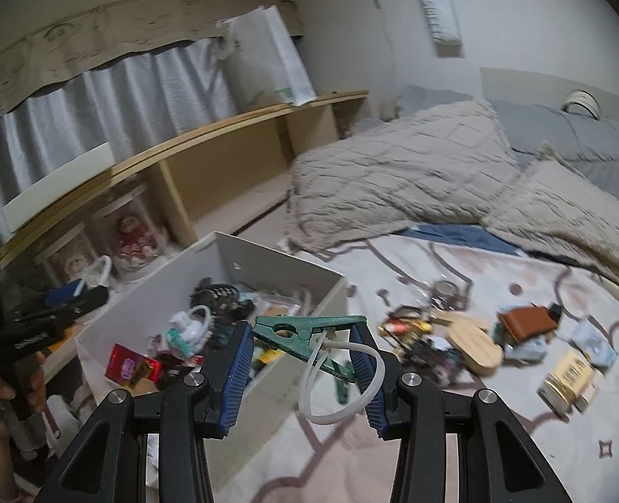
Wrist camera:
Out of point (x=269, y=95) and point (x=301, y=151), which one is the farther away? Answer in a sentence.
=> I think point (x=301, y=151).
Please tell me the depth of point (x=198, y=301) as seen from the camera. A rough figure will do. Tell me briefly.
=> 40 centimetres or so.
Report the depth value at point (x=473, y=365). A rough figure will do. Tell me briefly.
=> Roughly 26 centimetres from the viewpoint.
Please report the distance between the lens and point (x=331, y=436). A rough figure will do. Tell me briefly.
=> About 24 centimetres.
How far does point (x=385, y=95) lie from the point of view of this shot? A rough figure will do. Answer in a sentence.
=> The camera is 108 centimetres from point (x=385, y=95).
